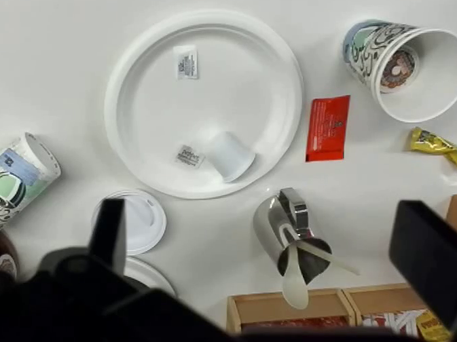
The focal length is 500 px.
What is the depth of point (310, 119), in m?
0.593
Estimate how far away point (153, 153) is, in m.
0.592
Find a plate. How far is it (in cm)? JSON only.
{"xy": [204, 79], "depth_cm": 55.8}
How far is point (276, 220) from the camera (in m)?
0.614
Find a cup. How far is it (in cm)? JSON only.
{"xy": [407, 60], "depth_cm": 54.1}
